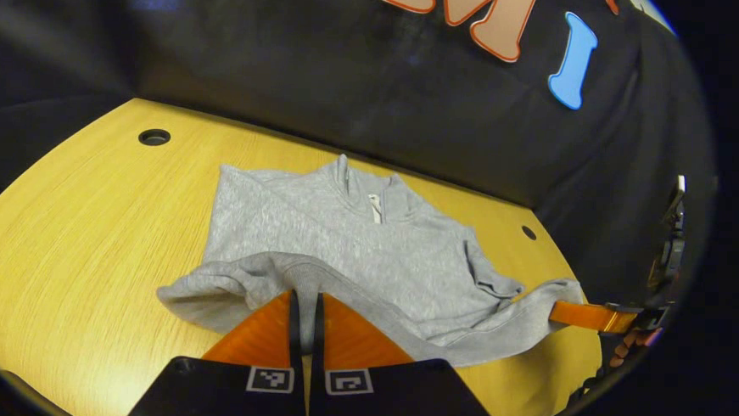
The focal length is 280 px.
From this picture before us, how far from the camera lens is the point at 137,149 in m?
0.28

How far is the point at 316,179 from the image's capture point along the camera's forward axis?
0.39 metres

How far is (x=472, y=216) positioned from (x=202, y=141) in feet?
1.70

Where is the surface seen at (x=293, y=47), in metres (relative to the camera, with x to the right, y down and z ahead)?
(-0.105, -0.277, 0.336)

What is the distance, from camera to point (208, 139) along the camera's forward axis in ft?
1.20

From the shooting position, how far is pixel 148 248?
0.639ft

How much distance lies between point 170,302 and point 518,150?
2.129 ft

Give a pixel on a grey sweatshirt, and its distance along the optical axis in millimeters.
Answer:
(354,244), 316 millimeters

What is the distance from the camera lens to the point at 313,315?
0.390ft

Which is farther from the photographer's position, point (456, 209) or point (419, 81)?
point (456, 209)

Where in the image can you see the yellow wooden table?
(74, 253)

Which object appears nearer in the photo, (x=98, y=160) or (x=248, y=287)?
(x=248, y=287)

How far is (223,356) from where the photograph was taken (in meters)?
0.07

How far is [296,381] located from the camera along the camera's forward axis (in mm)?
66

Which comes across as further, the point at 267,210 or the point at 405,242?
the point at 405,242

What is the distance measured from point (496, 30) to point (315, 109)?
1.231ft

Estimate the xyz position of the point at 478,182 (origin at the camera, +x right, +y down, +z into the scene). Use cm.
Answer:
(25.7, -6.1, 59.4)

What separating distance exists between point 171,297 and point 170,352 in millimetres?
63

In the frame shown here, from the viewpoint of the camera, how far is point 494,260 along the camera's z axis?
0.44 meters
